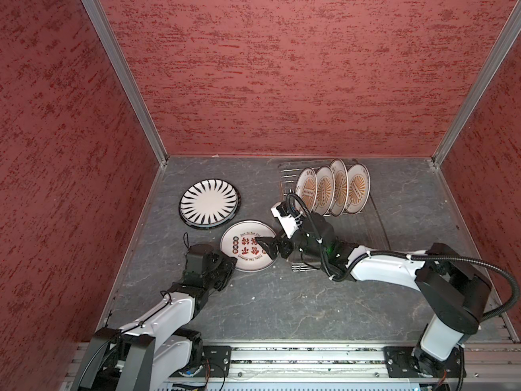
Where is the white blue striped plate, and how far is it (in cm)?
(209, 203), 106.4 cm
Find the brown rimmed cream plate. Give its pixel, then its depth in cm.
(202, 208), 104.2 cm
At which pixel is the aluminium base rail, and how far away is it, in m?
(209, 383), 0.716 m
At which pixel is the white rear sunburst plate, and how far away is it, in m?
(359, 181), 1.008 m
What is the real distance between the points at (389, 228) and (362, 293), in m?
0.272
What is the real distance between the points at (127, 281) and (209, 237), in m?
0.277
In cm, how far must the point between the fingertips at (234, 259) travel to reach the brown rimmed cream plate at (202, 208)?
24.6
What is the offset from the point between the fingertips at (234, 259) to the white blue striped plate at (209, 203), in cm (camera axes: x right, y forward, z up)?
-12.3, 15.3, 17.0
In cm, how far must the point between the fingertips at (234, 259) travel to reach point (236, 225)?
12.9
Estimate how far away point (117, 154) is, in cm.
95.0
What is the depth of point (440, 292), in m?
0.460
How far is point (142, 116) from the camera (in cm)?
109.3
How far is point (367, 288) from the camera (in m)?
0.888
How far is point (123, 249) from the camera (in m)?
0.998
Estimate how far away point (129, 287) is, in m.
0.884
